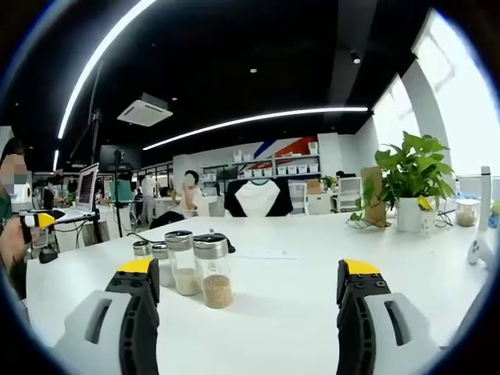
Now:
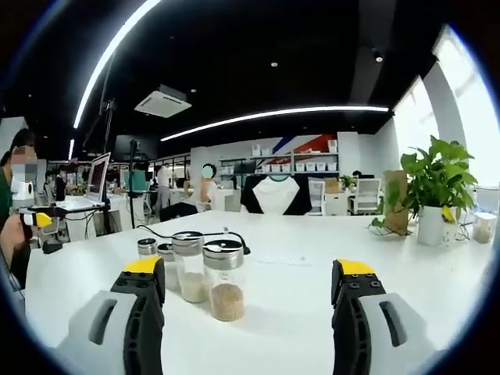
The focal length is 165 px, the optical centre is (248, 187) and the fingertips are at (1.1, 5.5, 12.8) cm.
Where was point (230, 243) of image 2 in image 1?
[216, 238]
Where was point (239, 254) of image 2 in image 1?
[223, 244]
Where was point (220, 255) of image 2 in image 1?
[207, 245]
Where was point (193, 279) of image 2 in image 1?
[185, 272]
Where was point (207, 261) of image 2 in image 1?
[196, 252]
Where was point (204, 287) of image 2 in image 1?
[196, 280]
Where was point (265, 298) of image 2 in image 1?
[251, 286]
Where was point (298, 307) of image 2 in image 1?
[283, 292]
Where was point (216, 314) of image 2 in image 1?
[207, 302]
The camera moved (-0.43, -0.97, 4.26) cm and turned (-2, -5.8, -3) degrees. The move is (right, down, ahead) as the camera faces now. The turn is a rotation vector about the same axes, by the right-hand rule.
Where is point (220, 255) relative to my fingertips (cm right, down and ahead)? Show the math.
Match in image 1: (207, 245)
Lens distortion: small
Without the rotation = (207, 245) rotated by (2, 5.8, 3) degrees = (222, 236)
Disparity in y = 236 − 255 = -19 px
Pixels from centre = 236 − 187 = 49 px
Depth = (focal length × move down − pixels from centre × move ahead) / disparity = (165 × (-0.97) − 49 × 4.26) / (-19) = (-160.05 − 208.74) / (-19) = -368.79 / (-19) = 19.4 cm
Right of the camera ≈ -3.5 cm
Down from the camera ≈ 8.5 cm
Offset = (right, down, depth) − fingertips = (-3.5, 8.5, 19.4) − (1.1, 5.5, 12.8) = (-4.6, 3.0, 6.6) cm
Between the fingers? no
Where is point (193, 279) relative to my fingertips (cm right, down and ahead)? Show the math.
Match in image 1: (185, 272)
Lens distortion: noticeable, but triangulation still works here
Without the rotation = (185, 272) rotated by (2, 5.8, 3) degrees = (200, 259)
Disparity in y = 259 − 279 = -20 px
Pixels from centre = 259 − 187 = 72 px
Depth = (focal length × move down − pixels from centre × move ahead) / disparity = (165 × (-0.97) − 72 × 4.26) / (-20) = (-160.05 − 306.72) / (-20) = -466.77 / (-20) = 23.3 cm
Right of the camera ≈ -9.1 cm
Down from the camera ≈ 15.2 cm
Offset = (right, down, depth) − fingertips = (-9.1, 15.2, 23.3) − (1.1, 5.5, 12.8) = (-10.2, 9.7, 10.5) cm
Between the fingers? no
